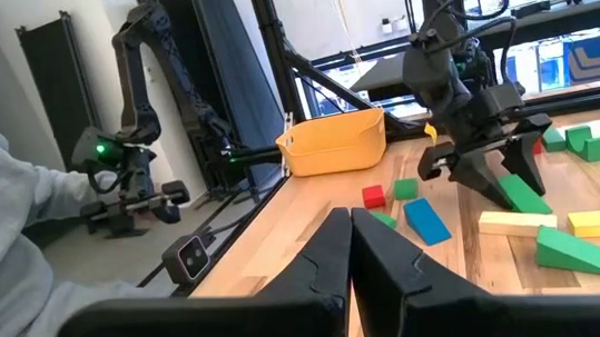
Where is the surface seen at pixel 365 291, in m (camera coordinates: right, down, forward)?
(0.015, 0.028, 0.083)

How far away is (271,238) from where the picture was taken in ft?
1.717

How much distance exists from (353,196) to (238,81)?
2.174m

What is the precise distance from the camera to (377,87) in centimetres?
112.4

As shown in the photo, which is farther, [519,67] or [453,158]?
[519,67]

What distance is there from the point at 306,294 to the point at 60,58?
10.322 ft

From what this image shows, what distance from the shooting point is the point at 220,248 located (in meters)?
0.539

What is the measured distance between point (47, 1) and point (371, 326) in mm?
3226

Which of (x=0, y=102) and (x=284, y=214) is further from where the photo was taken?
(x=0, y=102)

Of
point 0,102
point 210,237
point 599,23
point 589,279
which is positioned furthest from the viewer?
point 0,102

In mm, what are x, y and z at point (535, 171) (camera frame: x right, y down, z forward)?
(285, 4, 422)

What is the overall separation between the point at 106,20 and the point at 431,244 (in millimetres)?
2732

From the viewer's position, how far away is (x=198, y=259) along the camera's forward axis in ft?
1.591

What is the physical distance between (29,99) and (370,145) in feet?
10.647

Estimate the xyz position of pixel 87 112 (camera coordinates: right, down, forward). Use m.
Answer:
(-1.535, -0.404, 2.692)

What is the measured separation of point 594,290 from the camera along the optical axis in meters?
0.280

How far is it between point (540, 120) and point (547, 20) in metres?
0.664

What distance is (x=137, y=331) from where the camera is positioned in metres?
0.038

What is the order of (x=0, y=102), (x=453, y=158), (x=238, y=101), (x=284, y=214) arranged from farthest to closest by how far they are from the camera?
(x=0, y=102) > (x=238, y=101) > (x=284, y=214) > (x=453, y=158)

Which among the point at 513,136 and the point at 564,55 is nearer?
the point at 513,136

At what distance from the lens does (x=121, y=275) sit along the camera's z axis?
2320 mm

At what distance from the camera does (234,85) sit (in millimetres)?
2522

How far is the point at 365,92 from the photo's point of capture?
115.3cm
